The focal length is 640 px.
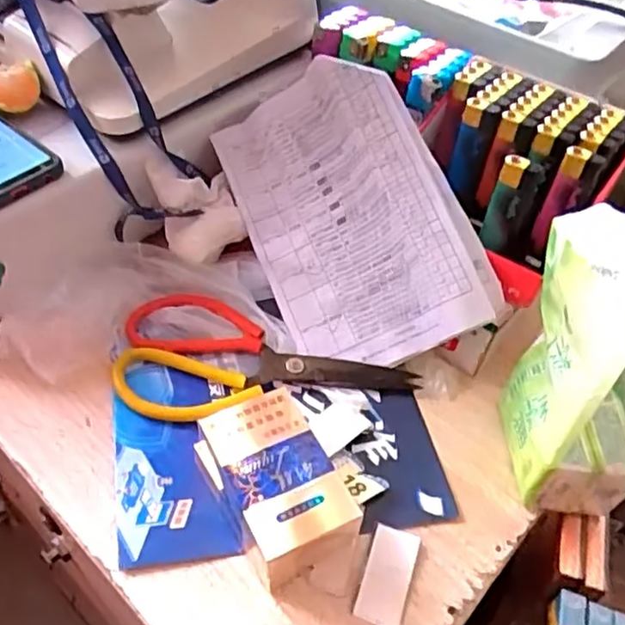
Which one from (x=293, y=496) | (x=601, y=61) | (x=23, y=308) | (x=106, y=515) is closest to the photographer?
(x=293, y=496)

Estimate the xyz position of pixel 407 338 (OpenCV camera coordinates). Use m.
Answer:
(0.063, 0.017, 0.432)

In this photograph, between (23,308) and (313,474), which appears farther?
(23,308)

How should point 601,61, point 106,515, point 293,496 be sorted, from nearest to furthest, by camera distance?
point 293,496 → point 106,515 → point 601,61

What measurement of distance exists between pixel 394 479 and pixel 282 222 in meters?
0.196

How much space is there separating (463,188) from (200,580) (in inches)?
12.50

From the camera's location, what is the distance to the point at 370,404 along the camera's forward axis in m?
0.424

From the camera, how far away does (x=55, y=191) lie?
1.346 ft

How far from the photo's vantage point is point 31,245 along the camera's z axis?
42.0 cm

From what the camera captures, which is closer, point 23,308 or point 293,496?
point 293,496

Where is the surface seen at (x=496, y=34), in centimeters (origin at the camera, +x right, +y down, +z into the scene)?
(13.6, -20.7, 48.1)

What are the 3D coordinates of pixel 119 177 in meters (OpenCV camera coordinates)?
(-0.134, -0.093, 0.428)

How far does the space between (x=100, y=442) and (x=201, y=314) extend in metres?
0.111

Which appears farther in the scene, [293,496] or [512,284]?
[512,284]

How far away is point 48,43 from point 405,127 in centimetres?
25.1

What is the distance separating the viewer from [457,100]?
0.458 m

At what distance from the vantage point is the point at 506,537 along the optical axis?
378 mm

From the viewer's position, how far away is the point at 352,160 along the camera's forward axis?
43.9 centimetres

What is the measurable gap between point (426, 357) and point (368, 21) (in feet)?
0.872

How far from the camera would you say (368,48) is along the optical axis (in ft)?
1.610

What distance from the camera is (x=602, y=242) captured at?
33.7 centimetres

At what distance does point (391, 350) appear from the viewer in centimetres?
43.6

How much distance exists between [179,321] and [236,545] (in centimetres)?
15.8
